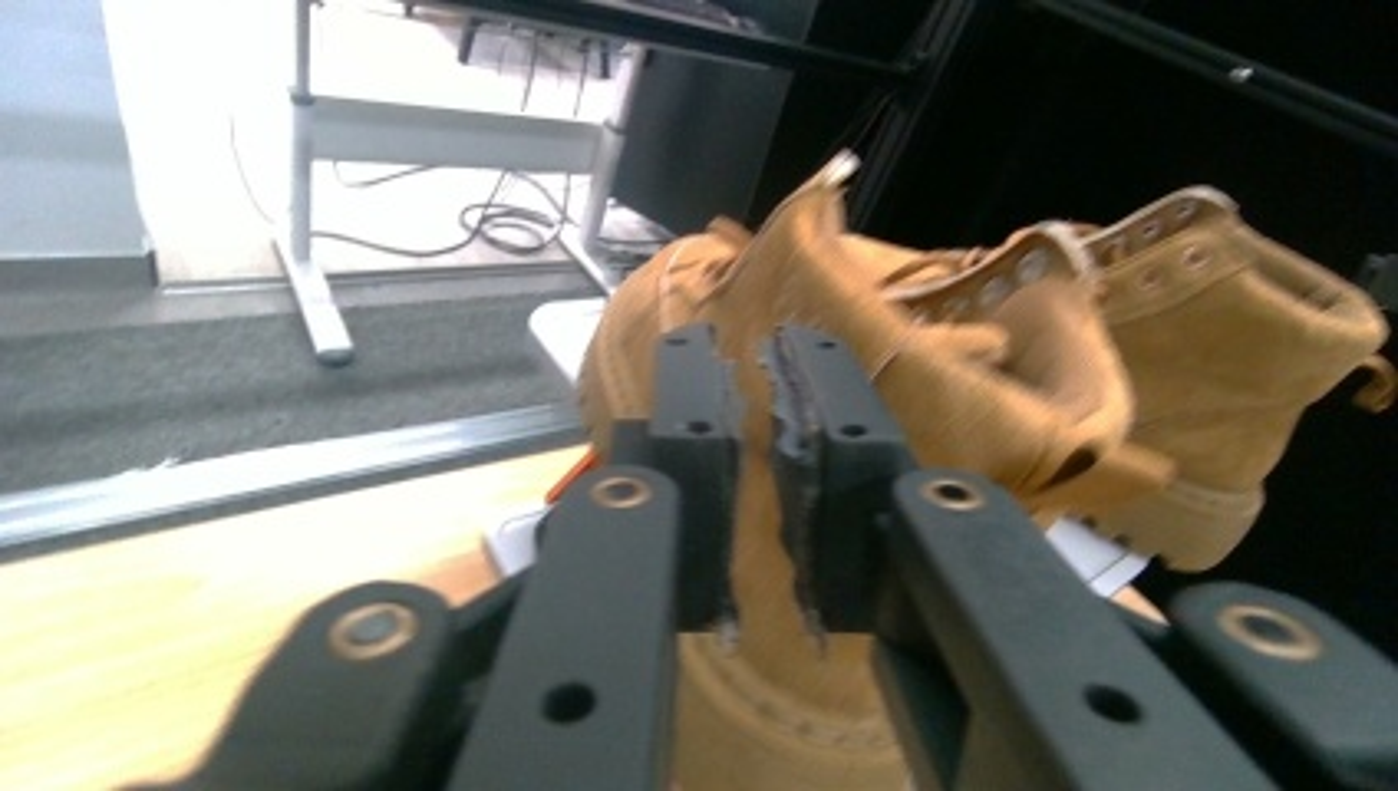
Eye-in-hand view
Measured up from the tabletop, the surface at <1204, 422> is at 0.254 meters.
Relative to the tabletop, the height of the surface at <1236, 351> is 0.289 meters.
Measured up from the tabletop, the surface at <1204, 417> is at 0.256 meters.
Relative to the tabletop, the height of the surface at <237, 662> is 0.000 meters.
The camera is 0.367 meters above the tabletop.
